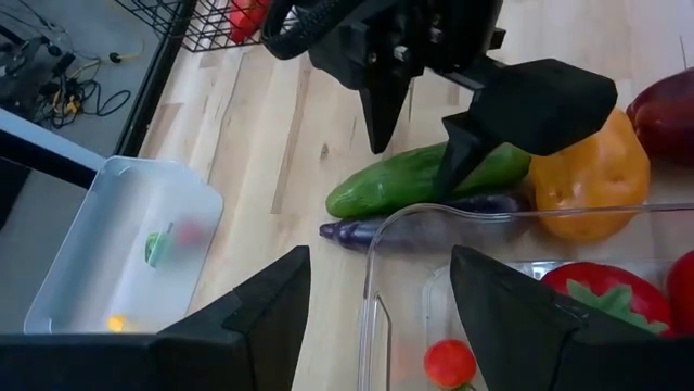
Someone meant to say 'the right one' of the green cucumber @ (418, 179) and the orange pepper @ (591, 175), as the camera sees them, but said 'the left one' by mistake. Which did they intend, the orange pepper @ (591, 175) or the green cucumber @ (418, 179)? the orange pepper
Would moving the orange pepper @ (591, 175) leftward in the camera view bring it horizontally closer to the green cucumber @ (418, 179)? yes
